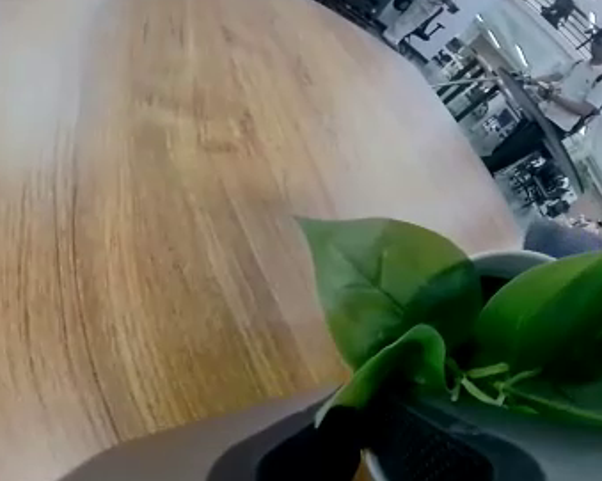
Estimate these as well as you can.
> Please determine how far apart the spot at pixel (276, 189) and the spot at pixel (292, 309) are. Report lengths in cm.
It comes to 8.5 centimeters.
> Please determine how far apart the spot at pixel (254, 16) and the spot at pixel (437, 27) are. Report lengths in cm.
It comes to 481.9 centimeters.
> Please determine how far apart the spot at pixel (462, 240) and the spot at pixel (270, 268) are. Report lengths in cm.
It comes to 28.9 centimeters.
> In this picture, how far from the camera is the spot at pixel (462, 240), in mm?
That's 322 millimeters.
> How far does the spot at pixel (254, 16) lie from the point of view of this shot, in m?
The depth is 0.324 meters.
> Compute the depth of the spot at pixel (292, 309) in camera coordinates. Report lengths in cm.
15.0 centimeters or so.
